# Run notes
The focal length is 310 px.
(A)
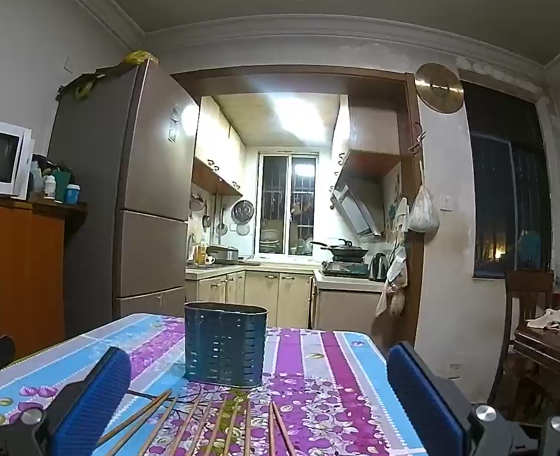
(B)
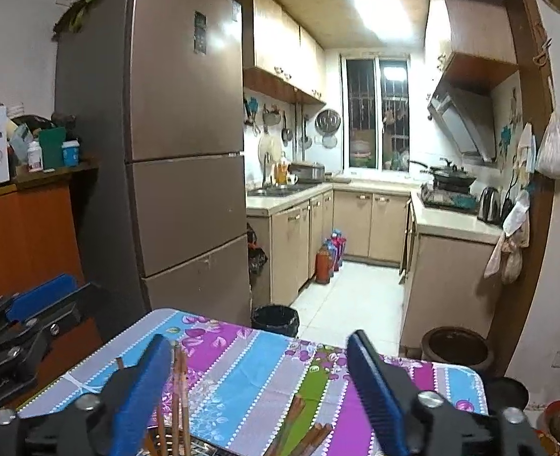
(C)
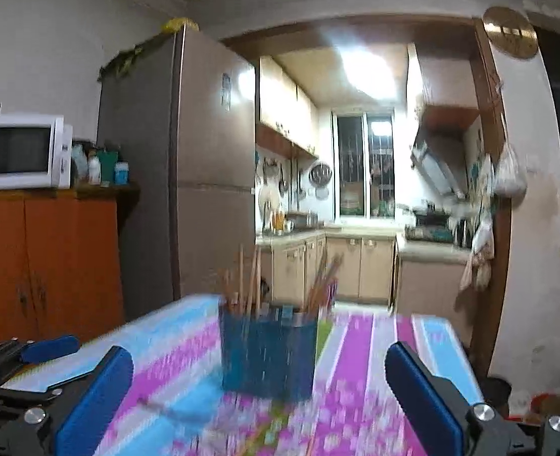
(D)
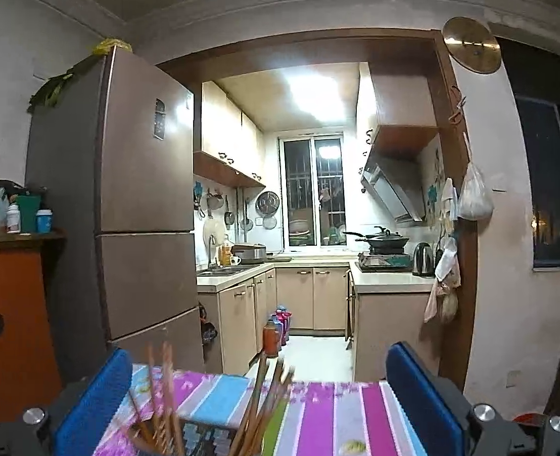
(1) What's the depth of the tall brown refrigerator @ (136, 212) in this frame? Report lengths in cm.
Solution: Roughly 100.3 centimetres.
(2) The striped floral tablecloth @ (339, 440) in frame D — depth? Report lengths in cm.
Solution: I'd estimate 41.9 centimetres.
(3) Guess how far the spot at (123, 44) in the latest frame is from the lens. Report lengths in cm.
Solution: The depth is 94.5 centimetres.
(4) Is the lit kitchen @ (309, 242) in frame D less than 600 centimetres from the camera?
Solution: Yes.
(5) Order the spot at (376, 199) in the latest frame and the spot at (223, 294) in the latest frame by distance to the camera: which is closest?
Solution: The spot at (223, 294) in the latest frame, it seems.
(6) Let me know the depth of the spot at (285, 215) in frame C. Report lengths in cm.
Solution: About 330.8 centimetres from the camera.
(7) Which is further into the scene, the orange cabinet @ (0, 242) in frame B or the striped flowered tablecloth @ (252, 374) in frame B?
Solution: The orange cabinet is further.
